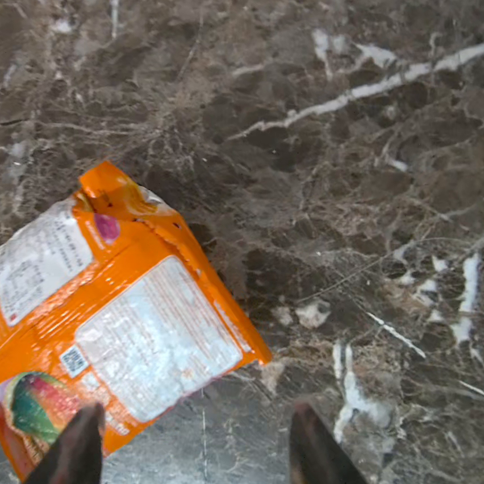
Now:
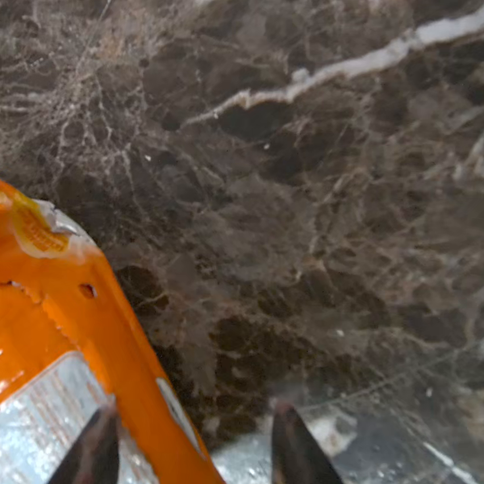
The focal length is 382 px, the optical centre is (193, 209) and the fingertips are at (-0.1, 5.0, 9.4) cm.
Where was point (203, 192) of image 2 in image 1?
[238, 178]
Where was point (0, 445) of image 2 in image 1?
[131, 307]
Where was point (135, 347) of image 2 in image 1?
[205, 256]
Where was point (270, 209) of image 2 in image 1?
[276, 186]
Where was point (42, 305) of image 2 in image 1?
[155, 230]
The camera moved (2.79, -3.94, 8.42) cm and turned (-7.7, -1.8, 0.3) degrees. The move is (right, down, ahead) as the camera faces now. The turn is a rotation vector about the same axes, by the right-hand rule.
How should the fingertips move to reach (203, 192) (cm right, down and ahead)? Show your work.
Same point in image 1: (238, 178)
Lens distortion: small
Corrected for the turn = (238, 178) rotated by (7.7, 1.8, -0.3) degrees = (251, 125)
Disparity in y = 125 - 192 = -67 px
Pixels from centre = 125 - 209 = -84 px
Depth = (focal length * move down - pixels from centre * move ahead) / disparity = (382 * (-3.94) - (-84) * 8.42) / (-67) = (-1505.08 - (-707.28)) / (-67) = -797.8 / (-67) = 11.9 cm
Right of the camera = (x - centre x) * depth / focal length = (203 - 193) * 11.9 / 382 = 0.3 cm
Down from the camera = (y - centre y) * depth / focal length = (192 - 209) * 11.9 / 382 = -0.5 cm
From the fingertips = (right, down, depth) - fingertips = (0.3, -0.5, 11.9) - (-0.1, 5.0, 9.4) = (0.4, -5.5, 2.5) cm
Would closing now pinch that exact spot? no
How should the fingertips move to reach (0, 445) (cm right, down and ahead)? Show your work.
Same point in image 1: (131, 307)
Lens distortion: small
Corrected for the turn = (131, 307) rotated by (7.7, 1.8, -0.3) degrees = (145, 254)
Disparity in y = 254 - 445 = -191 px
Pixels from centre = 254 - 209 = 45 px
Depth = (focal length * move down - pixels from centre * move ahead) / disparity = (382 * (-3.94) - 45 * 8.42) / (-191) = (-1505.08 - 378.9) / (-191) = -1883.98 / (-191) = 9.9 cm
Right of the camera: about -5.0 cm
Down from the camera: about 5.7 cm
From the fingertips = (right, down, depth) - fingertips = (-5.0, 5.7, 9.9) - (-0.1, 5.0, 9.4) = (-4.9, 0.7, 0.5) cm
Would closing now pinch that exact spot? maybe
